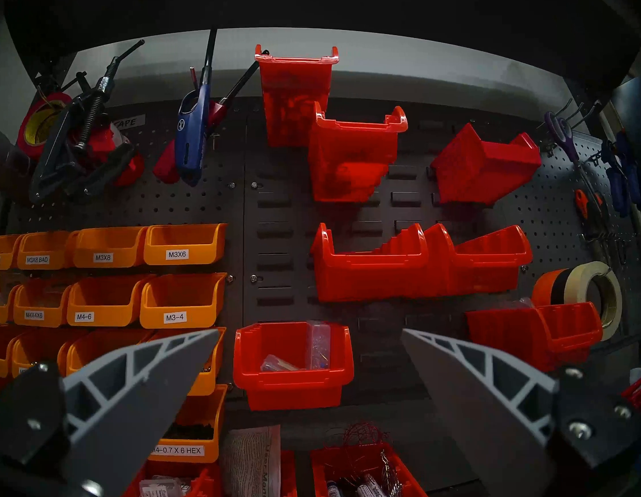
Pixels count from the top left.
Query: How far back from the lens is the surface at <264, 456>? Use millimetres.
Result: Roughly 247 millimetres from the viewpoint.
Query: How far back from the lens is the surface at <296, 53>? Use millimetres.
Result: Roughly 669 millimetres from the viewpoint.
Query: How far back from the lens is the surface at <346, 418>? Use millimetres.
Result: Roughly 367 millimetres from the viewpoint.
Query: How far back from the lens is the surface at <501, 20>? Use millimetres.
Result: Roughly 490 millimetres from the viewpoint.
